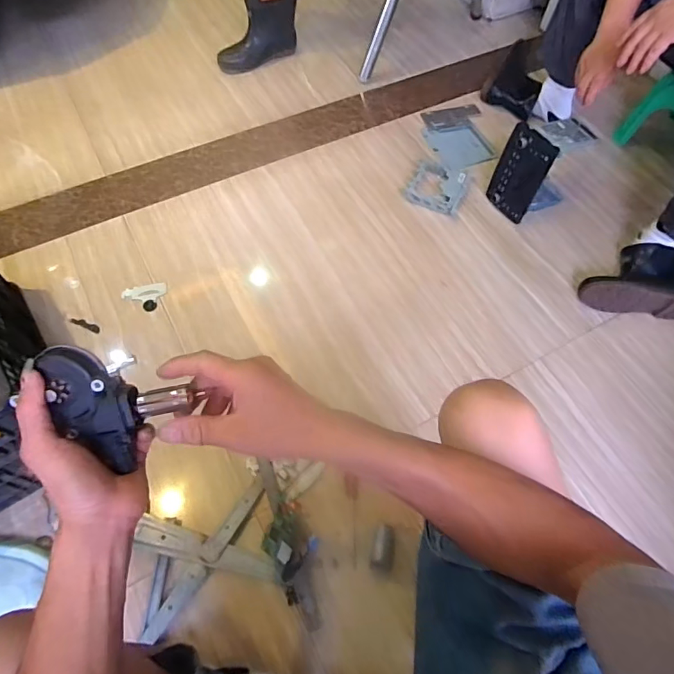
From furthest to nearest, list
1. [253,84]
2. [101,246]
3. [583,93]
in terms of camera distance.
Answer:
[253,84]
[101,246]
[583,93]

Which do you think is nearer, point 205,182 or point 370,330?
point 370,330

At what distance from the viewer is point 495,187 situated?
1.103 meters

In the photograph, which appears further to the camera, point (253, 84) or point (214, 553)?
point (253, 84)

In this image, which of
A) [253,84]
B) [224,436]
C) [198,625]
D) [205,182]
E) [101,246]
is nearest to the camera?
[224,436]

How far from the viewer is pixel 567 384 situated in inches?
36.17

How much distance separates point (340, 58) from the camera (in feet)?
4.540

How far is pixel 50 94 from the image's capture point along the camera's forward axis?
49.89 inches

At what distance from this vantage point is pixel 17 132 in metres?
1.241

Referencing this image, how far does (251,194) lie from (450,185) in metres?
0.484

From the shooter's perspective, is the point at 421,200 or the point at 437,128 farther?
the point at 437,128

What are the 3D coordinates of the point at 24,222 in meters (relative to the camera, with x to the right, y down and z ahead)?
(-0.718, -0.263, 1.075)

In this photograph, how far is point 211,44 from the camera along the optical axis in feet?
4.687

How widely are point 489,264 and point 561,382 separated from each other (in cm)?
30.3

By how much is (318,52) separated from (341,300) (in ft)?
2.884

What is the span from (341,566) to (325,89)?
1.194m

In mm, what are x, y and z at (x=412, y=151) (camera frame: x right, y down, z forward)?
(193, -476, 1201)

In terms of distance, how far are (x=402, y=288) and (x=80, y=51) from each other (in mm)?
1229

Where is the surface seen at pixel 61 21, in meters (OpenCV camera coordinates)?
(-0.864, -0.991, 1.472)

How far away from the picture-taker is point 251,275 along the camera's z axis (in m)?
1.024

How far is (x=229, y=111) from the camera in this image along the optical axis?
1.269 m

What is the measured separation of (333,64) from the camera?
4.477ft

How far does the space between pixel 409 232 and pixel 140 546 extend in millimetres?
819
